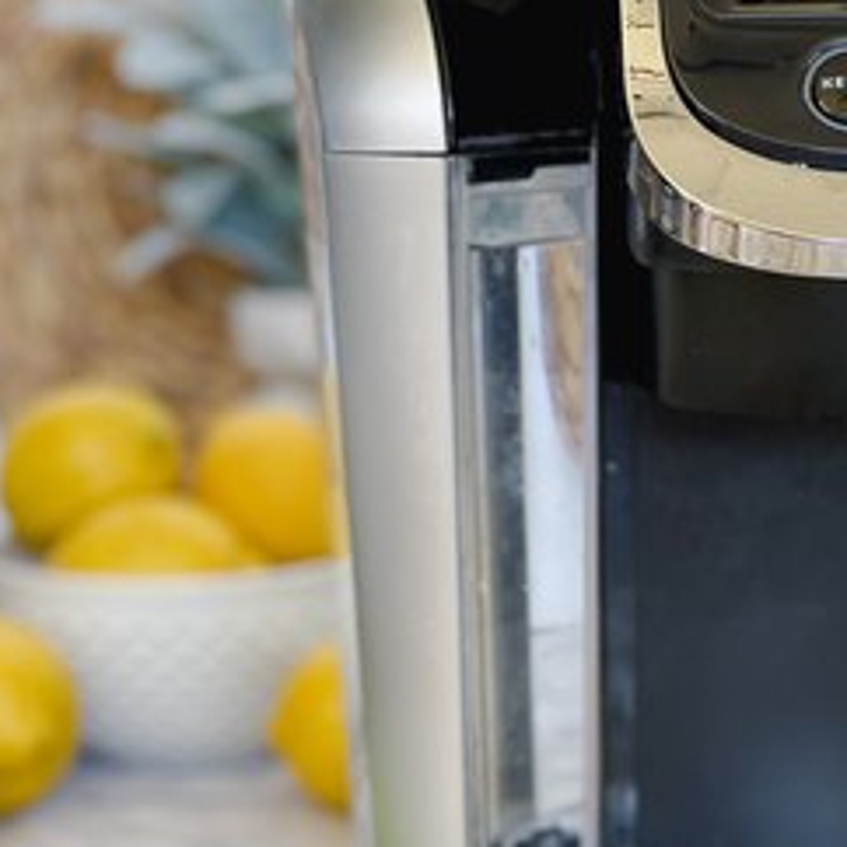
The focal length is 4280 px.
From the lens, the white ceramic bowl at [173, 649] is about 1.42 m away.
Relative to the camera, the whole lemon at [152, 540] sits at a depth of 1.42 m.
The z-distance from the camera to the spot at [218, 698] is 1.43 m.
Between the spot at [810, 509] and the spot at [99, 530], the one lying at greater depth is the spot at [99, 530].
